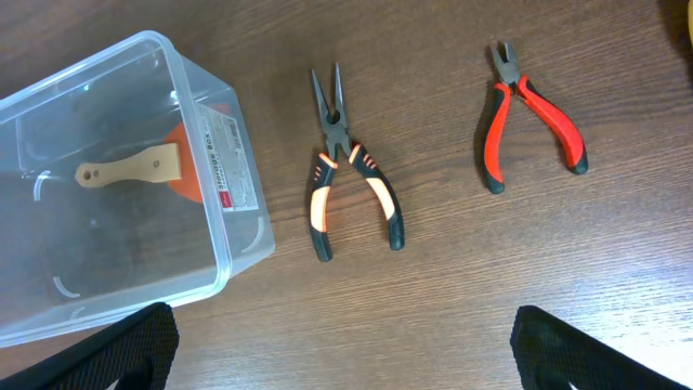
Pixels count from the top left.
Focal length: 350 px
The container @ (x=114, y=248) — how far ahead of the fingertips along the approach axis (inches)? approximately 9.5 inches
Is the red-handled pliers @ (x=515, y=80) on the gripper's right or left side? right
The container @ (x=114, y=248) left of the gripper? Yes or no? yes
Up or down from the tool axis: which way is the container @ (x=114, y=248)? down
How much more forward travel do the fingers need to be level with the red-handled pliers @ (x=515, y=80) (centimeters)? approximately 20.1 centimeters
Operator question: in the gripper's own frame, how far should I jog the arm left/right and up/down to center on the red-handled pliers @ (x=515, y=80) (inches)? right: 5.0 inches; up: 1.6 inches
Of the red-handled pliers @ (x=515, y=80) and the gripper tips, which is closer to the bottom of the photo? the gripper tips
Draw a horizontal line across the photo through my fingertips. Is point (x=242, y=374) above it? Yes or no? no
